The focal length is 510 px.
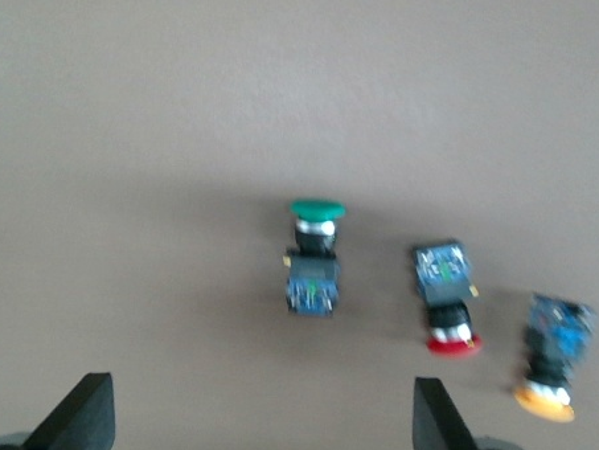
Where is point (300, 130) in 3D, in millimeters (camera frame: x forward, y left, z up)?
(371, -1, 69)

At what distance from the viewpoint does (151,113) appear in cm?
37.3

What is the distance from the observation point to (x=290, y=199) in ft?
1.244

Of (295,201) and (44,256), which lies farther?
(44,256)

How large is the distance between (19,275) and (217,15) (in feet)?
0.819

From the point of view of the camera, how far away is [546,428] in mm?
397

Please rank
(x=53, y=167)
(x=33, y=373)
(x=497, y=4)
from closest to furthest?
(x=497, y=4) → (x=53, y=167) → (x=33, y=373)

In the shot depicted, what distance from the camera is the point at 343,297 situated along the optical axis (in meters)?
0.388

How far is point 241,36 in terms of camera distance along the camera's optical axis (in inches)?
14.27

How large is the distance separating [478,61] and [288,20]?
0.138 m

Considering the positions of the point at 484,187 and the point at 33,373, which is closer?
the point at 484,187

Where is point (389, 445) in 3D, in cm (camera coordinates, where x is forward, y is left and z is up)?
(40.5, -7.0, -17.2)

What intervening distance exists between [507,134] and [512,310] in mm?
131

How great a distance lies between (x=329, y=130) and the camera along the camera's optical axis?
0.370 m

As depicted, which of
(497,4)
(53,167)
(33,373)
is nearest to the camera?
(497,4)

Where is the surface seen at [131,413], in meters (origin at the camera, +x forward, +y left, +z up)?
(0.409, 0.133, -0.149)

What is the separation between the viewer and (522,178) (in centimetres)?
36.9

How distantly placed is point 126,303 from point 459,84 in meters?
0.298

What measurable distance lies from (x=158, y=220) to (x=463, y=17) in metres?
0.266

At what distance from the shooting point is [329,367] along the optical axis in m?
0.397

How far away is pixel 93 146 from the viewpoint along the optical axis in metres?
0.379

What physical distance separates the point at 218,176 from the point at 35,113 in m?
0.145
